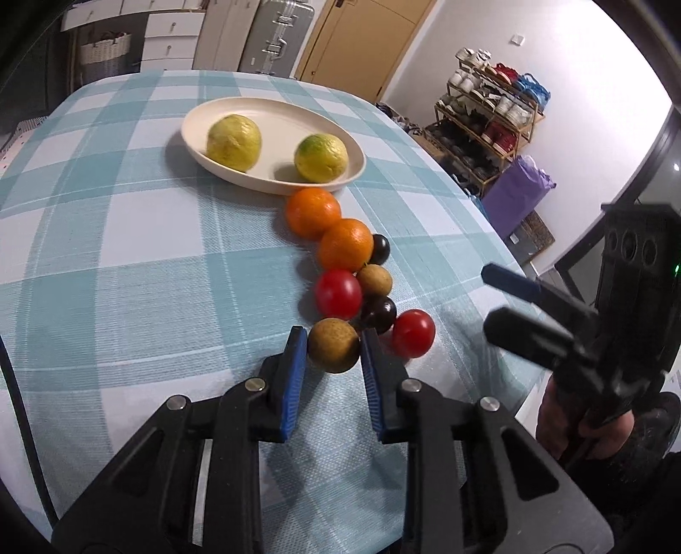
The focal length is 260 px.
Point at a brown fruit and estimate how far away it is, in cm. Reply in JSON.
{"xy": [333, 345], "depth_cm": 11.9}
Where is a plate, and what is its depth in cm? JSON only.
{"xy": [200, 140], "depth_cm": 26.1}
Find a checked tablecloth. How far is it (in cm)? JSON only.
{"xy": [128, 264], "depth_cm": 15.2}
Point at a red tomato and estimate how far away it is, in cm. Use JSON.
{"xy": [413, 333], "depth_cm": 16.0}
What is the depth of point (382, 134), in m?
0.523
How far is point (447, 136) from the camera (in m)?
1.936
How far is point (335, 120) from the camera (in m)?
0.471
